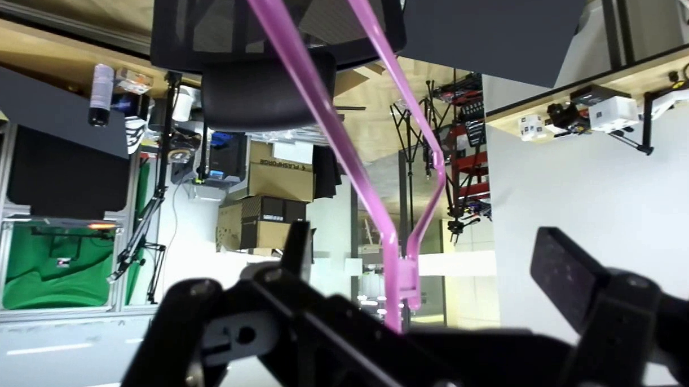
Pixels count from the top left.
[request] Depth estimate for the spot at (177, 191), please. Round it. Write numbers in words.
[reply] three hundred eighty-seven centimetres
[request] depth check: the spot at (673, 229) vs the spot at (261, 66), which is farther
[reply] the spot at (673, 229)
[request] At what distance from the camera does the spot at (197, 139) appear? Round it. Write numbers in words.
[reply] one hundred fifty-nine centimetres
